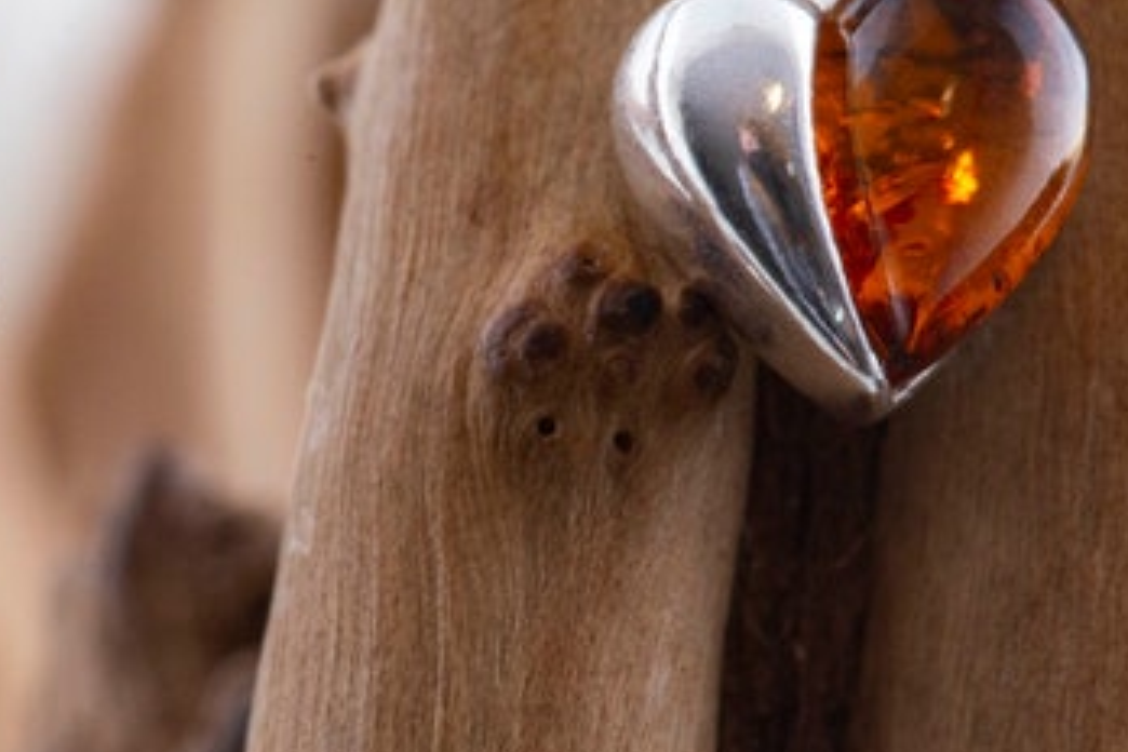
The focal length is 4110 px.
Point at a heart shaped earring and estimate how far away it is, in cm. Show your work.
Position in the image: (860, 160)
Opposite edges: (653, 228), (1087, 79)
Span in the image = √((1087 − 653)² + (228 − 79)²) = 459 px
Physical span ≈ 1.0 cm
Depth = focal length × physical span ÷ span in the image = 4110 × 1.0 ÷ 459 = 9.0 cm
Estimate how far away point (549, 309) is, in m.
0.095
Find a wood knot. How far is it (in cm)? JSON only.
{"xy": [601, 361], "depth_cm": 9.5}
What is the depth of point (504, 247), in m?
0.097
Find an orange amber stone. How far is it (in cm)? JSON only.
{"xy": [944, 141], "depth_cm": 9.3}
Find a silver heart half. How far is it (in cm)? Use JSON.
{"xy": [747, 183], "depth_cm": 9.2}
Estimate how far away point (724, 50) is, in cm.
9.2
